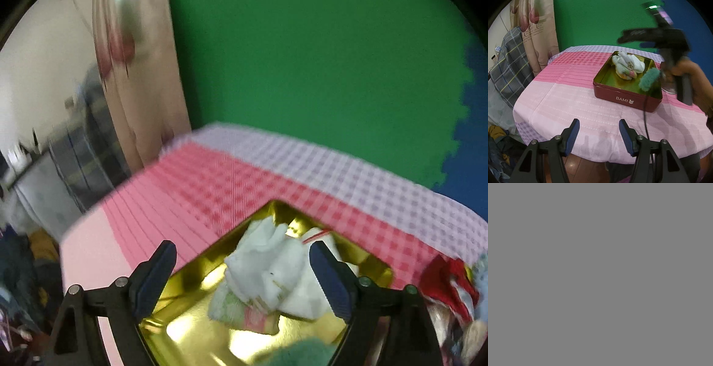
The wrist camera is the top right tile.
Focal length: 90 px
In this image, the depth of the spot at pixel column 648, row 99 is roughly 18.2 cm.
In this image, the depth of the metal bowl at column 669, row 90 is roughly 24.5 cm.
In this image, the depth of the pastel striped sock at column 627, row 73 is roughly 27.1 cm.
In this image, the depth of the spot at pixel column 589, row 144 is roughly 16.7 cm.
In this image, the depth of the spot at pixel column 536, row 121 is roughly 20.1 cm.
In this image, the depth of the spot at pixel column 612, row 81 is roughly 28.9 cm.
